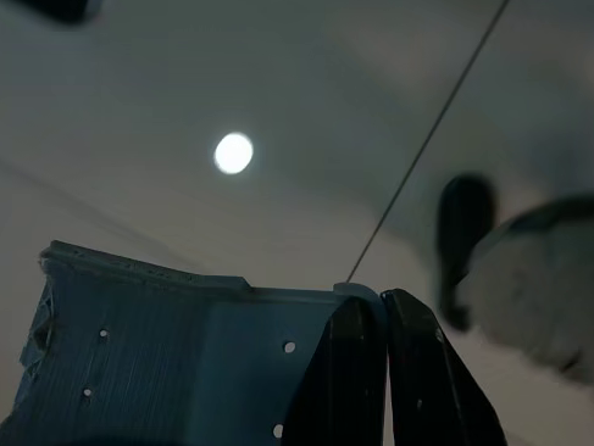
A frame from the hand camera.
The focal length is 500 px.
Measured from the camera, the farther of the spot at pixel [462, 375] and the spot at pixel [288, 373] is the spot at pixel [288, 373].
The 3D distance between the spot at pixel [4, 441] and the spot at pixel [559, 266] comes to 0.187 m.
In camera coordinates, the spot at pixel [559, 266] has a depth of 0.185 m.
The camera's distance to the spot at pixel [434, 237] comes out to 0.612 m.
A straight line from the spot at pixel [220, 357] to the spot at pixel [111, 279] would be 0.038 m long.
